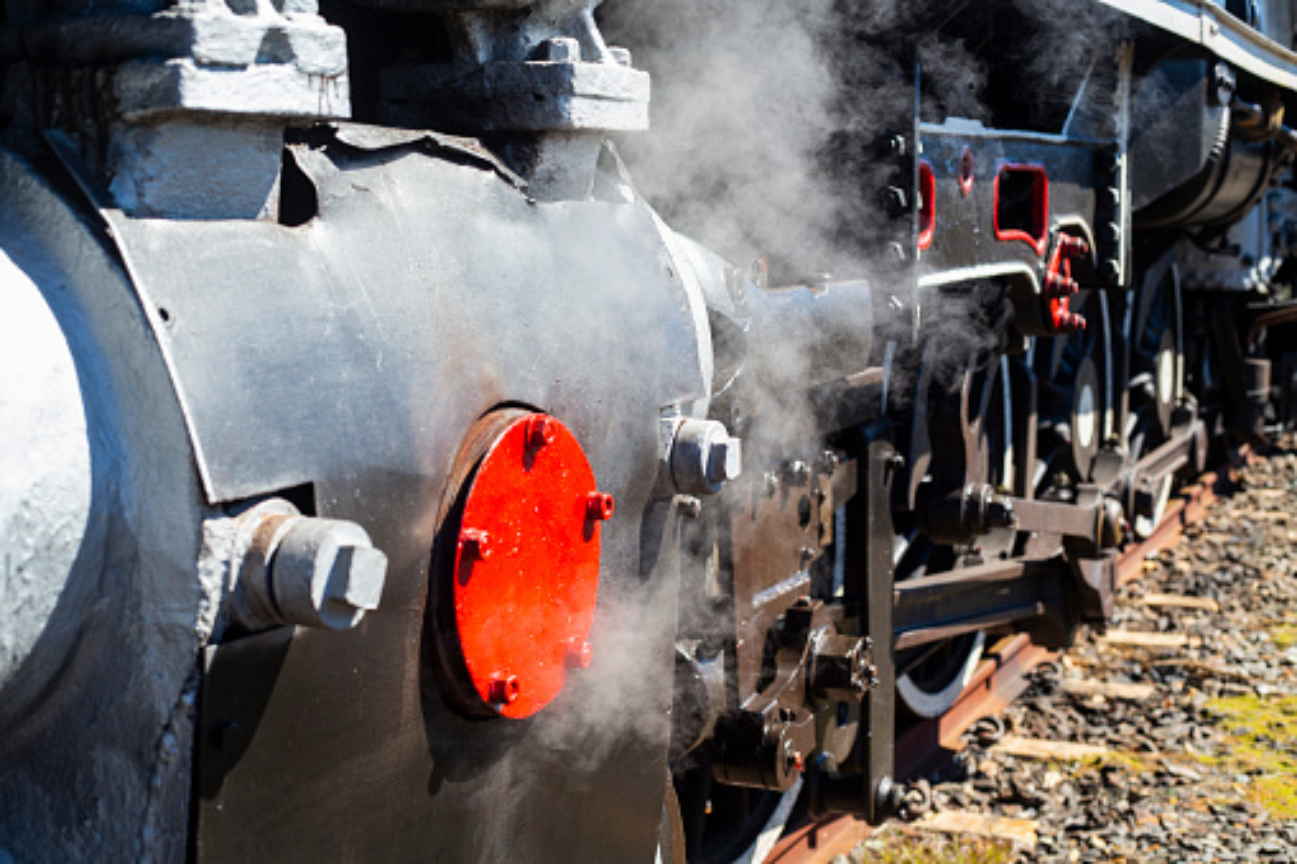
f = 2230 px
I need to know: is point (628, 352) nearer the camera than point (314, 251) is? Answer: no
Say the depth of the round metal cover at (528, 567). Use cm. Digits only. Answer: 218
Say the depth of point (383, 330). Use cm. Digits only. Answer: 201
Find out if point (6, 296) is farther than 300 cm from the camera Answer: no
how far between point (383, 330) and the round metal cover at (528, 567)
Use cm. Digits only. Answer: 31
